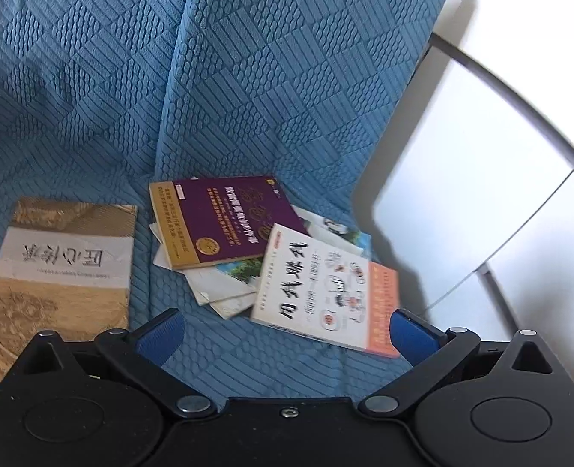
<question>Check which of the spot at [305, 339] and the spot at [104, 315] is farther from the camera.</question>
<answer>spot at [305, 339]</answer>
<question>depth check: the spot at [116, 131] vs the spot at [400, 142], which is farther</question>
<answer>spot at [400, 142]</answer>
<question>What's the z-distance of the spot at [339, 308] from the camera? [cm] Just the number.</question>
<answer>40.3</answer>
<question>What is the depth value of the spot at [270, 238]? [cm] Just the number.</question>
<answer>43.1</answer>
<question>The spot at [270, 238] and the spot at [339, 308]: distance? [cm] Just the number.</question>
<answer>13.0</answer>
<question>Estimate depth: the spot at [405, 113]. [cm] Just the number.</question>
<answer>56.0</answer>
